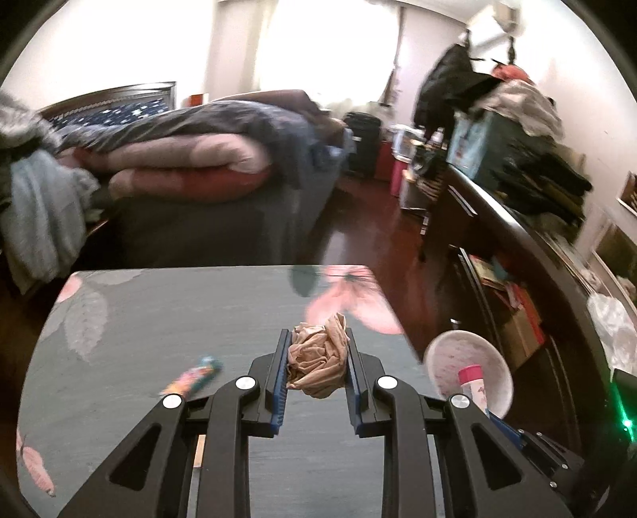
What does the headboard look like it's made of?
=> It looks like dark wood.
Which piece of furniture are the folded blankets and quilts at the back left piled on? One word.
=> Bed
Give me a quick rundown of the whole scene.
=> It's a cluttered bedroom seen over a grey floral-patterned surface, with a dark gripper holding a bunched-up beige piece of material in front. A bed heaped with bedding is on the left and a bright window is at the back. On the right there's a long dark cabinet with clothes and other stuff piled on top.
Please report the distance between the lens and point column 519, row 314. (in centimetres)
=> 57.2 centimeters
